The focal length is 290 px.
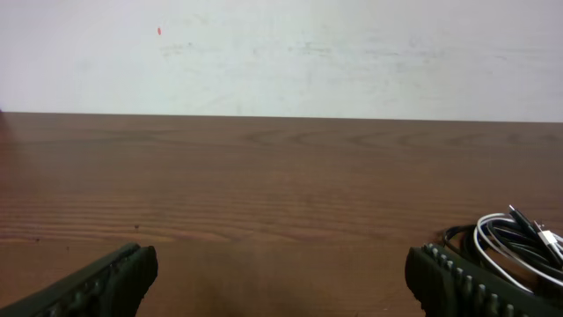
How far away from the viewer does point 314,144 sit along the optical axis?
0.514 meters

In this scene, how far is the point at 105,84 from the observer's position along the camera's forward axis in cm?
57.6

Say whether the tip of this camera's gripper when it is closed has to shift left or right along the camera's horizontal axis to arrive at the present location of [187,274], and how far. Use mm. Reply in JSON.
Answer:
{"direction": "left", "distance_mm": 92}

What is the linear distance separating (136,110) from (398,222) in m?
0.550

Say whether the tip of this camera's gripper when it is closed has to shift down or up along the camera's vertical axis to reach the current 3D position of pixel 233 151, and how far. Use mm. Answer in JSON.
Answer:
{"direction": "up", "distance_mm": 46}

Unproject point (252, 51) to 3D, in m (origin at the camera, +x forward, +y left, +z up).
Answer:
(0.544, 0.060, 0.205)

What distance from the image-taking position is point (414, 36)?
0.535 m

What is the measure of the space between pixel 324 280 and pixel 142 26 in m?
0.530

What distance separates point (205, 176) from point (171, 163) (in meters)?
0.069

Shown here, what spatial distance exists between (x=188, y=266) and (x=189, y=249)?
0.021 meters

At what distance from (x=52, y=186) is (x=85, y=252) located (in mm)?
157

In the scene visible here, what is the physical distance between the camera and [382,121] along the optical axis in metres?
0.608

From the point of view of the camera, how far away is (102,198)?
1.211ft

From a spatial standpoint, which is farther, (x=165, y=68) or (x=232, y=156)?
(x=165, y=68)

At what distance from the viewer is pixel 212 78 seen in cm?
56.9

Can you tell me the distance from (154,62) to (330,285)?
1.682ft

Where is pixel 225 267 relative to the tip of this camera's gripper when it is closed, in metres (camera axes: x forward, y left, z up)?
(0.190, 0.057, -0.075)

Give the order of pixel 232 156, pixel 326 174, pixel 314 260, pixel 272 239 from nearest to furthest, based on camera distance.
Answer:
pixel 314 260 → pixel 272 239 → pixel 326 174 → pixel 232 156

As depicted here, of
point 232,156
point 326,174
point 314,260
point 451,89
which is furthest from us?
point 451,89

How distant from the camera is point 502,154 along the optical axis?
513 mm

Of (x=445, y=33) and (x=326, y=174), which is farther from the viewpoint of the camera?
(x=445, y=33)

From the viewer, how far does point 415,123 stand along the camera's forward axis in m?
0.604

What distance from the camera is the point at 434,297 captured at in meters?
0.083

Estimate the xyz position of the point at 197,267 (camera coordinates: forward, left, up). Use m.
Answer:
(0.284, 0.086, -0.108)

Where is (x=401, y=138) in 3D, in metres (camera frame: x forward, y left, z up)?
(0.545, -0.225, 0.039)

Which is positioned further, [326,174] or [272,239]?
[326,174]

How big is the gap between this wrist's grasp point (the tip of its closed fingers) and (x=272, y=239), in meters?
0.232
